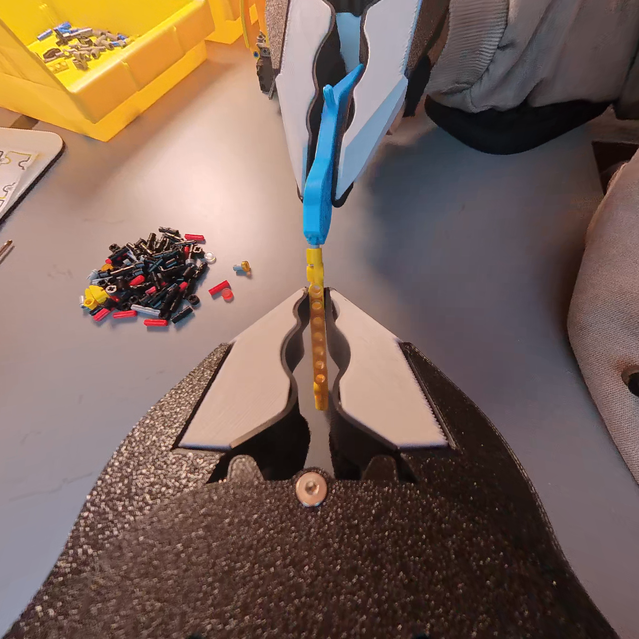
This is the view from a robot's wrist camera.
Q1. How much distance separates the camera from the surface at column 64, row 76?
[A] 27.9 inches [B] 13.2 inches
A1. B

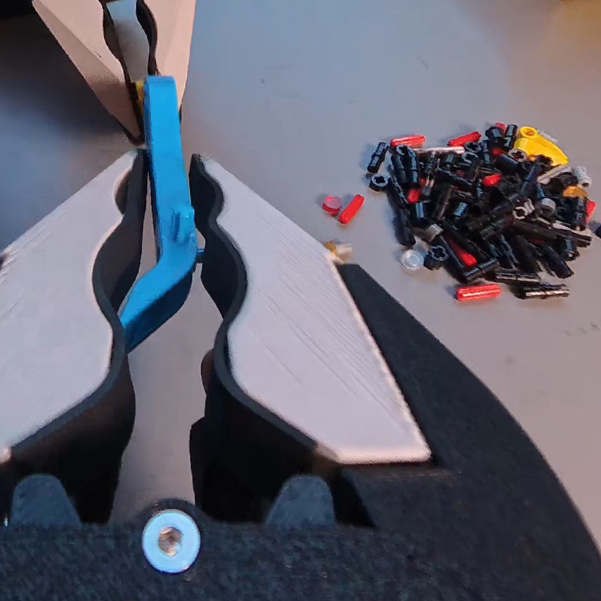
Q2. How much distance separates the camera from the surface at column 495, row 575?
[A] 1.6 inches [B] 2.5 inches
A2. B

